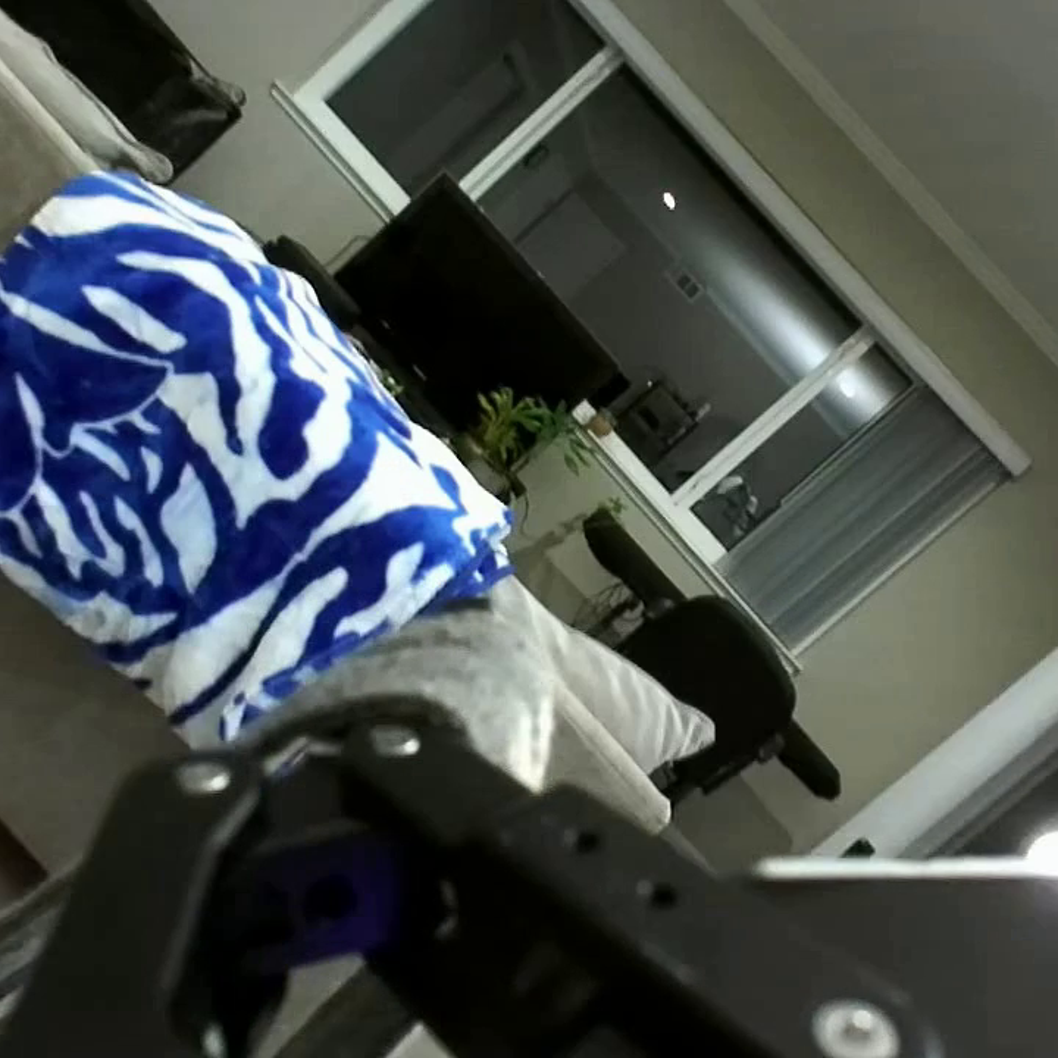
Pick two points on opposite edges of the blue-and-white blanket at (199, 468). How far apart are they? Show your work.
Actual span ≈ 43.7 cm
Opposite edges: (60, 618), (333, 326)
Span in pixels = √((333 − 60)² + (618 − 326)²) = 400 px
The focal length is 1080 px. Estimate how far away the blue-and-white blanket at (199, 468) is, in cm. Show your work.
Depth = focal length × actual span ÷ span in pixels = 1080 × 43.7 ÷ 400 = 118.0 cm
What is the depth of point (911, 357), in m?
4.24
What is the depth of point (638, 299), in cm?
441.5
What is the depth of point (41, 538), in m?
1.12
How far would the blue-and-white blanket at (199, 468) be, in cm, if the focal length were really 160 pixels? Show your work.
Depth = focal length × actual span ÷ span in pixels = 160 × 43.7 ÷ 400 = 17.5 cm
